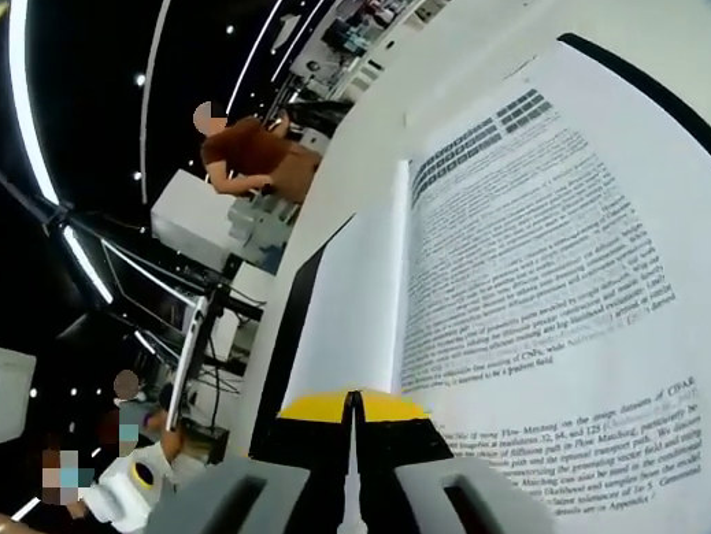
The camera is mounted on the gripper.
(1) So how far away from us is the point at x=297, y=267 in this picture?
Solution: Roughly 0.498 meters.
(2) Camera-to-printed page at x=555, y=245 range?
Solution: Roughly 0.096 meters.
(3) Find the real distance, not the image one, between the printed page at x=555, y=245 and the point at x=443, y=332.
Solution: Roughly 0.065 meters.
(4) I'd like to know which is nearer the camera: the point at x=269, y=138 or the point at x=528, y=431.
Solution: The point at x=528, y=431.
(5) Can you tell how much farther the camera is from the point at x=443, y=332 than from the point at x=543, y=327?
Solution: Roughly 0.044 meters.
